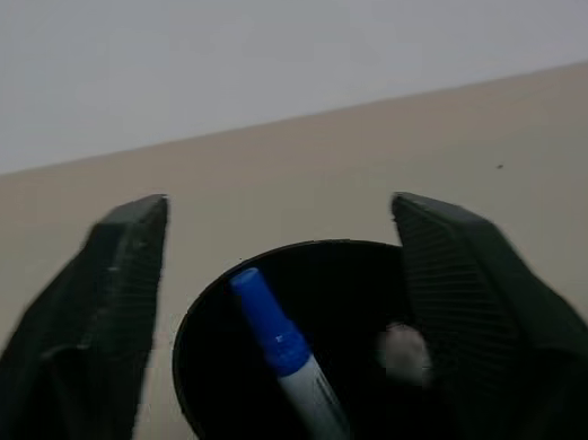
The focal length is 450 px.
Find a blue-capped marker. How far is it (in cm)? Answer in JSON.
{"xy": [292, 344], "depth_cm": 14.8}
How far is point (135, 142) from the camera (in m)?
0.58
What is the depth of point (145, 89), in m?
0.56
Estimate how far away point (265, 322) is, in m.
0.15
